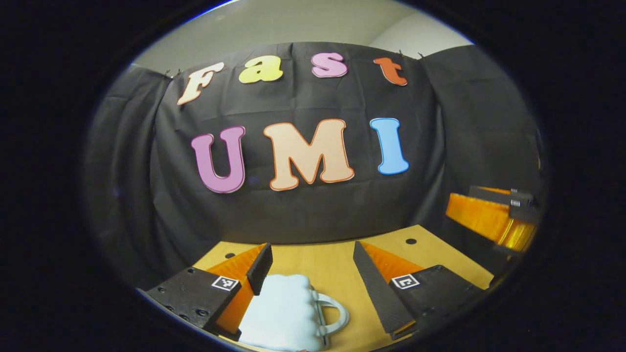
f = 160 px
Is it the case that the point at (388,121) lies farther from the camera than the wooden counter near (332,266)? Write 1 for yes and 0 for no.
1
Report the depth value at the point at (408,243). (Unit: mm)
574 millimeters
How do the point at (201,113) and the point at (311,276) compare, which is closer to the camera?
the point at (311,276)
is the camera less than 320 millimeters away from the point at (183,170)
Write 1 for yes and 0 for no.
0
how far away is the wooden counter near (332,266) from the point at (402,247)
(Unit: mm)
329 millimeters
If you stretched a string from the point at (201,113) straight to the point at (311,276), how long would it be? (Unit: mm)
954 millimeters
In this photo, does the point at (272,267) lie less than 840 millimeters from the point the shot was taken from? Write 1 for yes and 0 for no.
1
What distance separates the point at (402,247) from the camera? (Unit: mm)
553 millimeters
